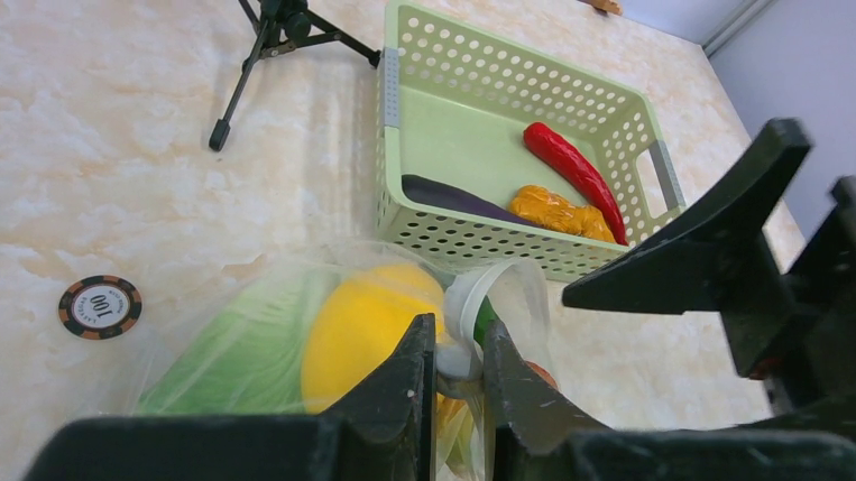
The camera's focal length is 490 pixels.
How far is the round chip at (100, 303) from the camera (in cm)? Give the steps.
Physical span ≈ 3.8 cm
Edges: (100, 276), (100, 339)
Apparent span = 339 - 276 = 63 px
Depth = focal length · physical span / apparent span = 490 · 3.8 / 63 = 29.6 cm
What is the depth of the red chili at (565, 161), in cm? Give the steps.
Physical span ≈ 14.0 cm
Edges: (531, 125), (623, 223)
Apparent span = √((623 - 531)² + (223 - 125)²) = 134 px
Depth = focal length · physical span / apparent span = 490 · 14.0 / 134 = 51.2 cm
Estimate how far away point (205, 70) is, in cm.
38.5
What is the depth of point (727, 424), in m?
0.48
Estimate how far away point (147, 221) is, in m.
0.32
